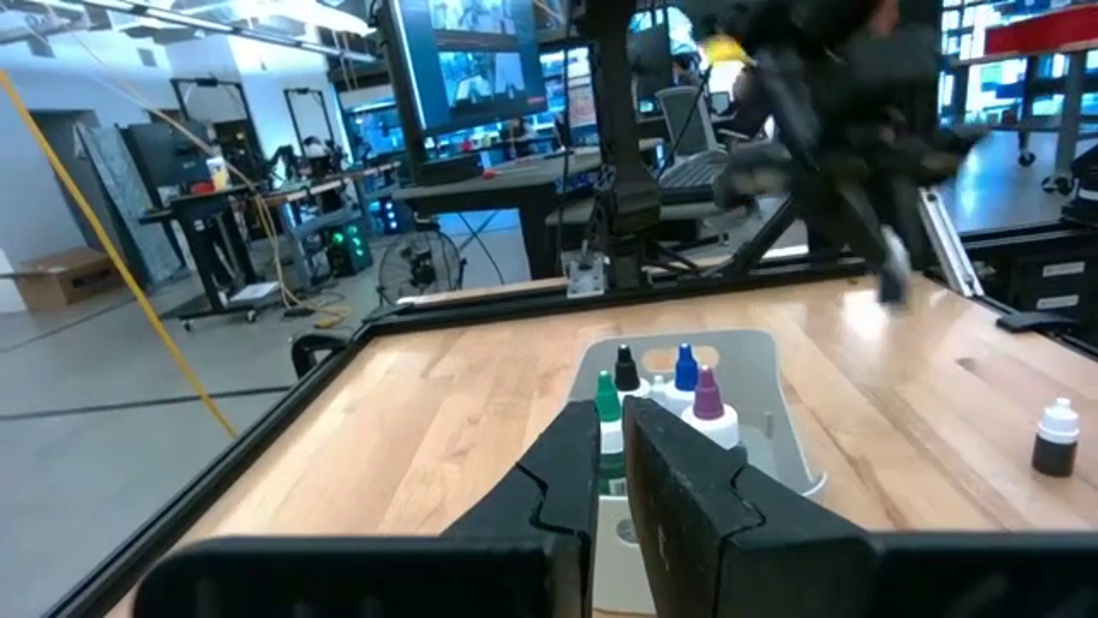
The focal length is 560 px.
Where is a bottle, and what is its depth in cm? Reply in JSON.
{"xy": [1057, 428], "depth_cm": 33.3}
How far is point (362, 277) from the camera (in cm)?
458.0
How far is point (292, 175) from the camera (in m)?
4.553
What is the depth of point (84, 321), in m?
4.706
